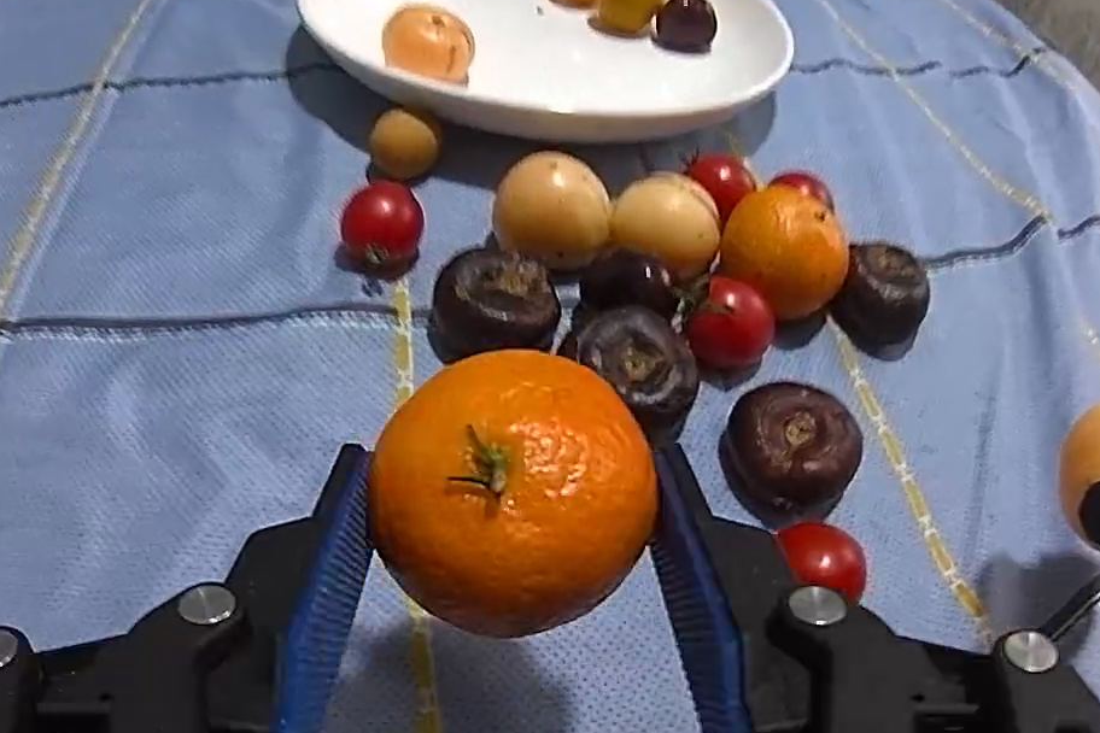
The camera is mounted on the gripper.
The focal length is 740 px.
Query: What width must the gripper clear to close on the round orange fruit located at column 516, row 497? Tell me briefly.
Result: About 4 centimetres, judging by the image.
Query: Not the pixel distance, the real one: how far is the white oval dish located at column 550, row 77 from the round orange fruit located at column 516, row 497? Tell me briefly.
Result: Around 28 centimetres, point to point.
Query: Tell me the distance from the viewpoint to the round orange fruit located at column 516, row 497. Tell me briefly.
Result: Looks like 10 centimetres.
